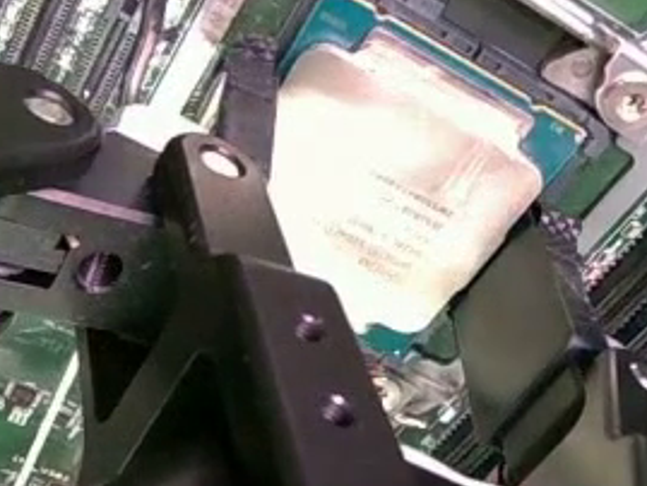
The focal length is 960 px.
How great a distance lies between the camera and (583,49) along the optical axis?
0.14 metres

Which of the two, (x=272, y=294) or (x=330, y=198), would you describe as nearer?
(x=272, y=294)

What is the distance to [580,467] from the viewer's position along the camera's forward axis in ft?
0.35

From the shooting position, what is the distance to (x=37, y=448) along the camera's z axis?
198 mm

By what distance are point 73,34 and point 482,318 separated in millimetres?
76

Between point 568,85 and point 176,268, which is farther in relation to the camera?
point 568,85

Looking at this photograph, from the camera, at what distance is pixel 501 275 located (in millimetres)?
151

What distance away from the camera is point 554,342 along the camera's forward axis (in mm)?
129

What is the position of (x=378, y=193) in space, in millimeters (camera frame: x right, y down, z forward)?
(8, -8, 147)

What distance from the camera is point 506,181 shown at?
0.14 m

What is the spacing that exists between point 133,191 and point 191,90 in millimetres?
45

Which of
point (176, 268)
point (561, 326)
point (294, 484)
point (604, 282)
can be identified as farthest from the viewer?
point (604, 282)

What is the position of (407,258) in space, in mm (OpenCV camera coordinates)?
(14, 3, 154)

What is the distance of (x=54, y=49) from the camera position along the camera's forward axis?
14.4cm

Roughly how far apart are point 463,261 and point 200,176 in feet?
0.20

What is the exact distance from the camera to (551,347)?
0.13 m

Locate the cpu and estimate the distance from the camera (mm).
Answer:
[390, 172], 145 mm

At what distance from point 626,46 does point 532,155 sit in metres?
0.02
